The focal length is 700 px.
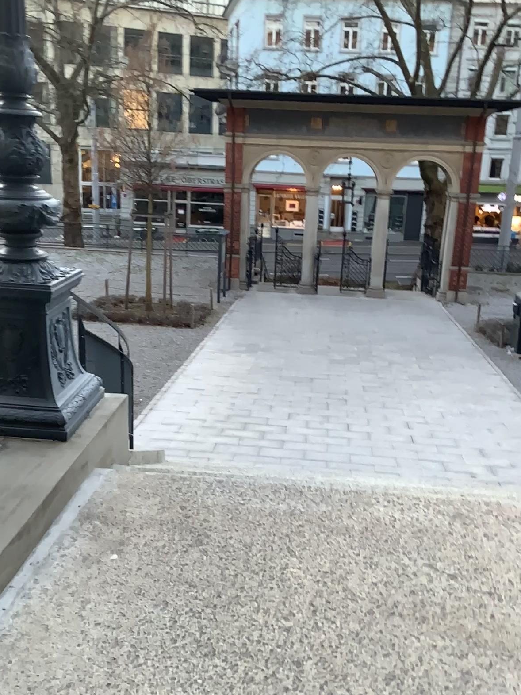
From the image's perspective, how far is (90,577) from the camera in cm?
266

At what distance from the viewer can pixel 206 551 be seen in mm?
2883

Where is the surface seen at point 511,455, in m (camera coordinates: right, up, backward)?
(1.59, -0.68, -4.43)

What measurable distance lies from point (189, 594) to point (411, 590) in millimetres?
831

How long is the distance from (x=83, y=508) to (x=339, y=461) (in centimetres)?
172

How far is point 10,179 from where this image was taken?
335 cm

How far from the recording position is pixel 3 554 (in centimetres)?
256

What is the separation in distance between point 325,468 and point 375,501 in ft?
3.03

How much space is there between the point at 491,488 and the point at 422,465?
49 centimetres

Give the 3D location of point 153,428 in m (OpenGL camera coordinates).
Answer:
(-0.75, -0.56, -4.92)

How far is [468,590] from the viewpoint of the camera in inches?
105

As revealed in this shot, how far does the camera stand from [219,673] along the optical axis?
220 cm

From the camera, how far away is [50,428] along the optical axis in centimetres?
345

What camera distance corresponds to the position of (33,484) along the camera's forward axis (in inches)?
118

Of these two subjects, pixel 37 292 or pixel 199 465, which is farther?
pixel 199 465

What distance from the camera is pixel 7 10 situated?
127 inches

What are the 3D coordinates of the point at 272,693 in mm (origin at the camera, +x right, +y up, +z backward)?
(37, -1039, -2129)

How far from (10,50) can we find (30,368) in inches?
59.4

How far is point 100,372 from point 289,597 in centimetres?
250
